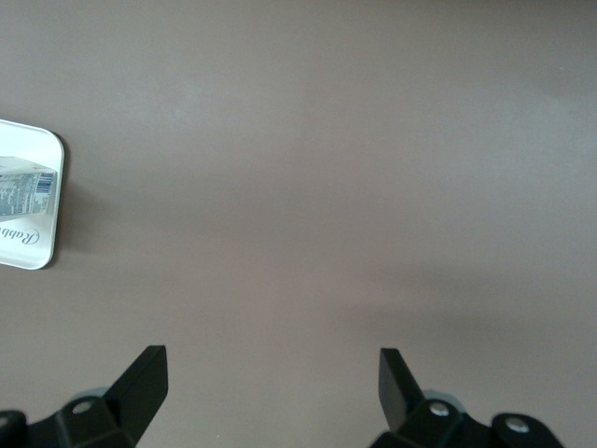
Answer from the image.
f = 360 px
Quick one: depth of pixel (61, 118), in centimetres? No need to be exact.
54
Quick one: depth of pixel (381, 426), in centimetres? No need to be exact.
59
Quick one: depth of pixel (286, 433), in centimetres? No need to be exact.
60
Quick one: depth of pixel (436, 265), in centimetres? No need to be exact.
55
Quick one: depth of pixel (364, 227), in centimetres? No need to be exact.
55
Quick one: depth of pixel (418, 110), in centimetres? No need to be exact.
52
